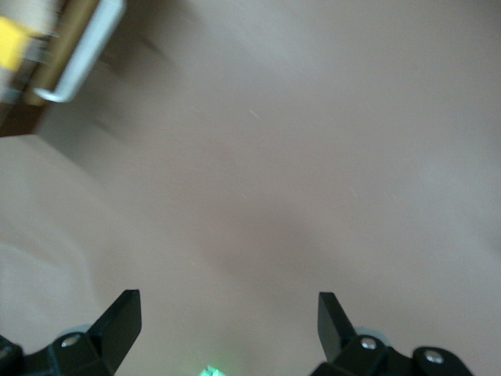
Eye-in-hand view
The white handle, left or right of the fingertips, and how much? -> left by 16.9 centimeters
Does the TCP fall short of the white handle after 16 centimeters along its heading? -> yes
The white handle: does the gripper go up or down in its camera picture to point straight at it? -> up
